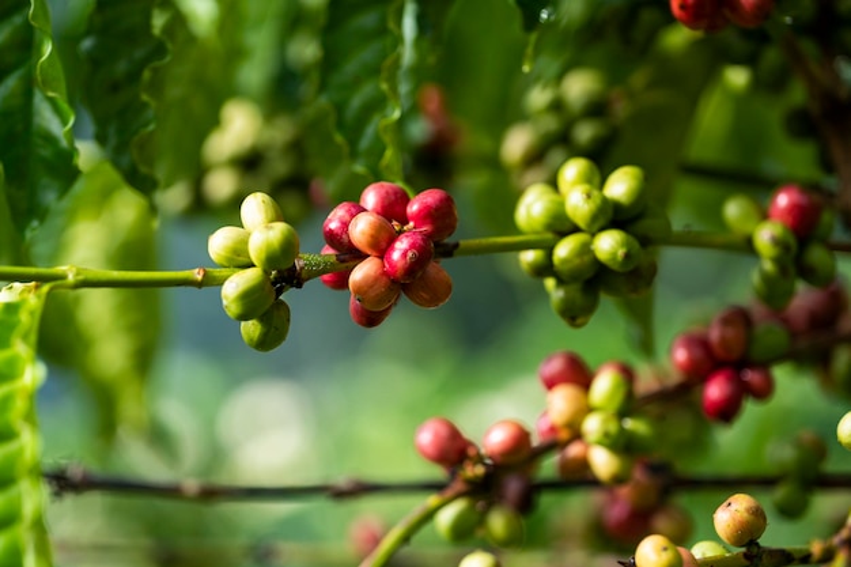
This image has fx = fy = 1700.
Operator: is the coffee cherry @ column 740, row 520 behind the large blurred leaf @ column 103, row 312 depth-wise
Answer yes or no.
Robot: No.
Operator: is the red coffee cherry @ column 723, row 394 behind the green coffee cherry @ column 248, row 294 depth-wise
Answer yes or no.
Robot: Yes.
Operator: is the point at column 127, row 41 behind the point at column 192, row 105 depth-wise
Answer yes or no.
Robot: No.
